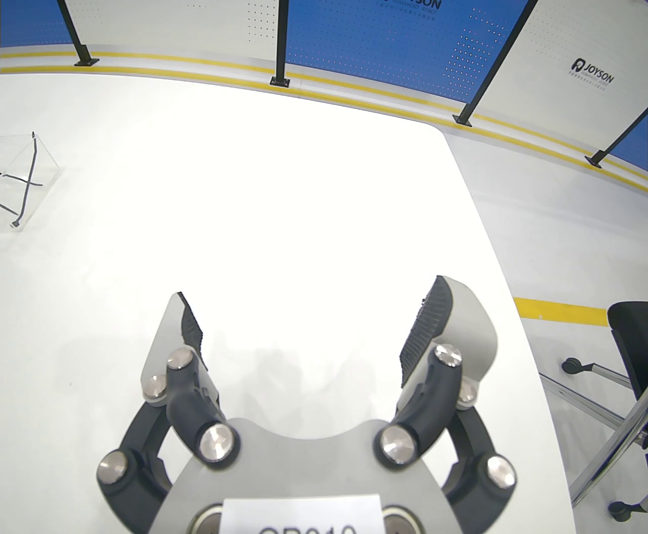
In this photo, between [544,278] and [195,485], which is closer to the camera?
[195,485]

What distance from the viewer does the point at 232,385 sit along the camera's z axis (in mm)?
176

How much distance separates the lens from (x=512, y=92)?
5.663 ft

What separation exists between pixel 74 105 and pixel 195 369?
49.5cm

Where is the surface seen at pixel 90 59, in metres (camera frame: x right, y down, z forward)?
(-1.800, -1.726, 1.818)

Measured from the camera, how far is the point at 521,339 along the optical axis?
0.227 m

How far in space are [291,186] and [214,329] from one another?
18.8 centimetres

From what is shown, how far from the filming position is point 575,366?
3.431 feet

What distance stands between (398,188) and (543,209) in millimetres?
2020

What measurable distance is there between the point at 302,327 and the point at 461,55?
2313 mm

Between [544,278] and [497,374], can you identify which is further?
[544,278]

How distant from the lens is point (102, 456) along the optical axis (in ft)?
0.474

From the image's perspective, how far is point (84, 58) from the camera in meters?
1.785

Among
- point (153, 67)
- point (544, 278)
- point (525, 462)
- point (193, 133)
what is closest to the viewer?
point (525, 462)

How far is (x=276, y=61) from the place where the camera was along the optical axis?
67.26 inches

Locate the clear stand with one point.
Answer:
[28, 172]

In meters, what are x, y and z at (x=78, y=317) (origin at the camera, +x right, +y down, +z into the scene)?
(-0.180, 0.038, 0.186)

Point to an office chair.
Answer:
[628,323]

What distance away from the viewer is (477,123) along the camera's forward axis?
194.1 centimetres
